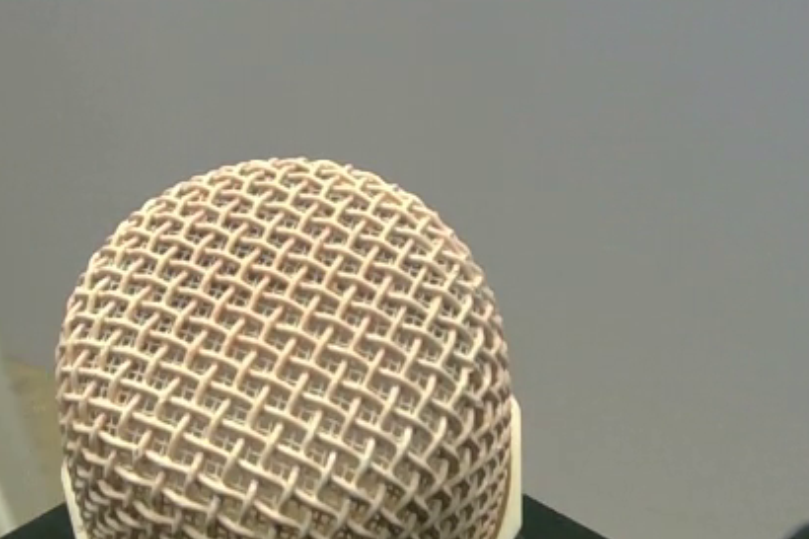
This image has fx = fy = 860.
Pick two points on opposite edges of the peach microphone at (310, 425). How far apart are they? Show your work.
True size ≈ 4.5 cm
Opposite edges: (63, 461), (514, 397)
Apparent size = sqrt((514 - 63)^2 + (461 - 397)^2) = 456 px
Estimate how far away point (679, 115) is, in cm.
45.0
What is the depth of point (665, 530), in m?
0.606
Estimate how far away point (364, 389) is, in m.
0.077
